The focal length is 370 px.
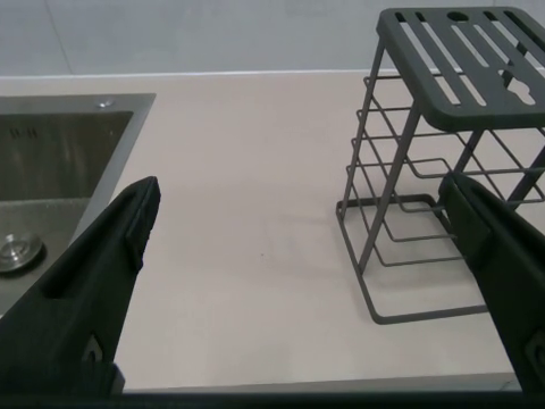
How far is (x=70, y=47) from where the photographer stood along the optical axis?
2.018 ft

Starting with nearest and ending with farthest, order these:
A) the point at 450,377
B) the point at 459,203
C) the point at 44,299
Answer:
the point at 44,299, the point at 459,203, the point at 450,377

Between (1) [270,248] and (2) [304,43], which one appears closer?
(1) [270,248]

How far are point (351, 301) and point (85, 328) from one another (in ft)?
0.902

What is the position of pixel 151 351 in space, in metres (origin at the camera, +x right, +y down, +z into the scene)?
(-0.097, 0.118, 0.290)

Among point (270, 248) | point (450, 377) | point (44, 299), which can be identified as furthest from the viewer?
point (270, 248)

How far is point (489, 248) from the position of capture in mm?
98

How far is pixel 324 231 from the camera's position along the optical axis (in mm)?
378

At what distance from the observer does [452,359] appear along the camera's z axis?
0.284 metres

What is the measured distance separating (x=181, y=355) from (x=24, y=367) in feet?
0.812

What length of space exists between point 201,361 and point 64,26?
1.924 ft

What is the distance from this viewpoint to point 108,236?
0.095 metres

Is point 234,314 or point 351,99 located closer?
point 234,314

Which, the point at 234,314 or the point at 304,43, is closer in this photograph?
the point at 234,314

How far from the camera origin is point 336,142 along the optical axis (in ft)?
1.580

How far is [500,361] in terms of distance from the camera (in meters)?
0.284

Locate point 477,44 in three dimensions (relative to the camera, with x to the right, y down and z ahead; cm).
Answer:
(13.1, -10.3, 23.6)

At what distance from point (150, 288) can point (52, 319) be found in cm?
27.3

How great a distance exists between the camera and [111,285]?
0.087 metres

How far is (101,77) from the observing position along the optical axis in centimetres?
63.6

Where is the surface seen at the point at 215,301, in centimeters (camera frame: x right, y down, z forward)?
(-5.1, 8.6, 32.1)

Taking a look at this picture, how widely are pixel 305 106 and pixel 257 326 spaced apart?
1.134 ft
